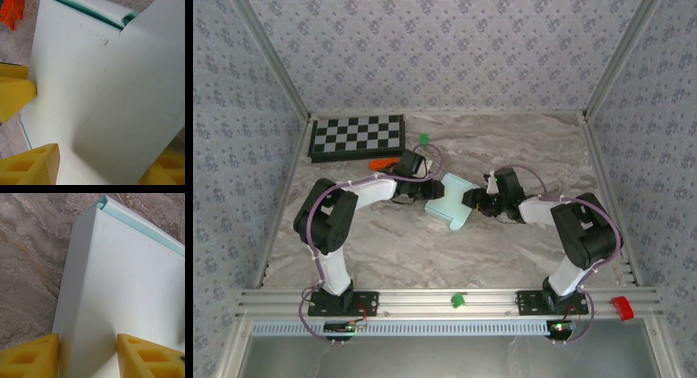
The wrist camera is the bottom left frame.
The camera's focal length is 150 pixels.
[request] Along the approach axis only, how far from the fingertips to the box seen at (130, 282) (meters)? Number only.
[reply] 0.022
[request] Relative to the hand, does the box seen at (130, 282) fall on the left or right?
[reply] right
[request] by how far is the box seen at (130, 282) above or below the gripper axis in the wrist cam image
Measure in meters. Number only. Count down as positive.
[reply] -0.031
